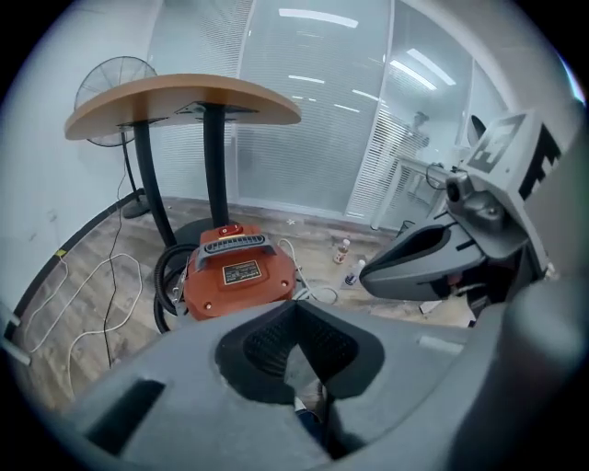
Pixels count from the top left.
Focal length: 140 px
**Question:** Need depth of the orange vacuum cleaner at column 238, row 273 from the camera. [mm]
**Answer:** Close to 217 millimetres.

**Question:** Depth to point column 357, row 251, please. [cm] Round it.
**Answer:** I'd estimate 101 centimetres.

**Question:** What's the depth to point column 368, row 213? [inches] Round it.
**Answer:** Point column 368, row 213 sits about 53 inches away.

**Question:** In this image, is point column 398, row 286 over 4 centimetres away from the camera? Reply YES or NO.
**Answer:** YES

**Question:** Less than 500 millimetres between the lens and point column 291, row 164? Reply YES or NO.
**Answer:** NO

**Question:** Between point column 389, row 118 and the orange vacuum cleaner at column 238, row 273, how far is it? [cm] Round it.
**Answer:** Around 144 centimetres.

